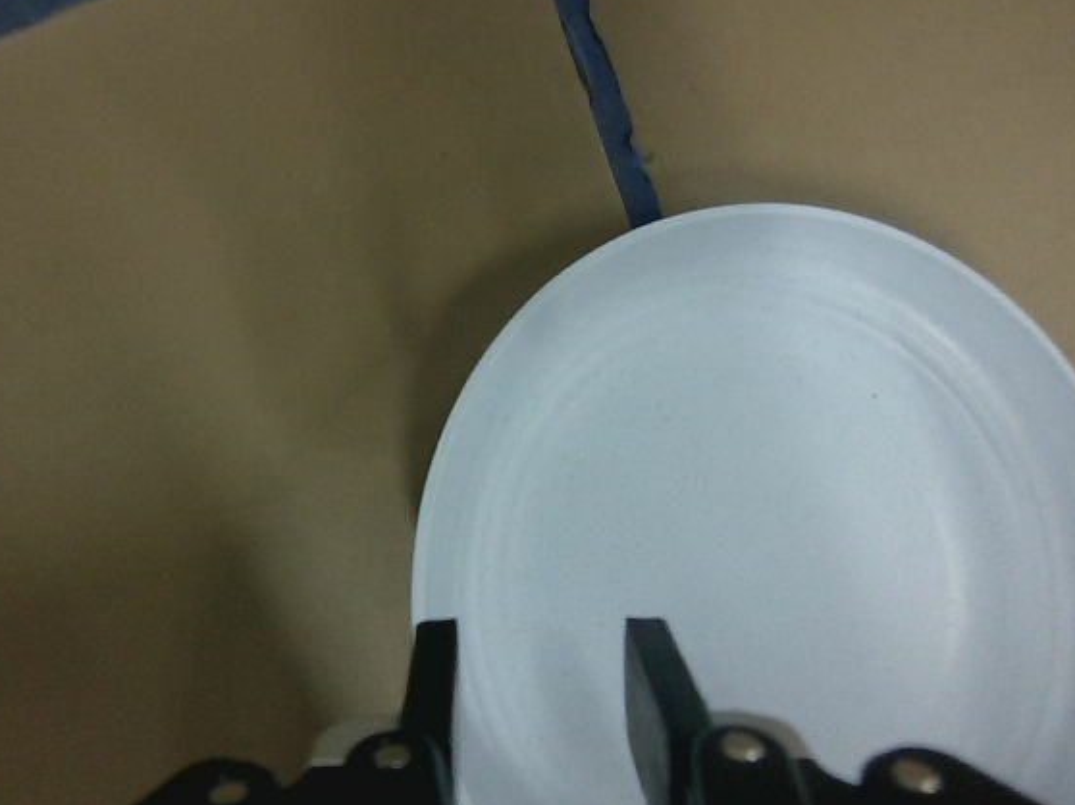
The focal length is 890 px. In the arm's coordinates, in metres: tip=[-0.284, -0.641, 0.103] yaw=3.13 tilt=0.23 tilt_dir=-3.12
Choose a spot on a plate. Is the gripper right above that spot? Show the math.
Plate: pixel (775, 507)
Spot straight below the gripper: (447, 540)
Error right in the picture ≈ 0.104 m
Error up in the picture ≈ -0.001 m
Picture right, in the arm's axes = (cos(yaw), sin(yaw)) = (cos(3.13), sin(3.13)) = (-1.000, 0.012)
Picture up, in the arm's axes = (-sin(yaw), cos(yaw)) = (-0.012, -1.000)
Move = error right × picture right + error up × picture up = 0.104 × (-1.000, 0.012) + (-0.001) × (-0.012, -1.000) = (-0.104, 0.002) m
Goal = tip + move = (-0.284, -0.641) + (-0.104, 0.002) = (-0.388, -0.639) m
Distance to move = √((-0.104)² + 0.002²) = 0.104 m
Lined up (within 0.02 m)? 0.104 ≥ 0.02, so no
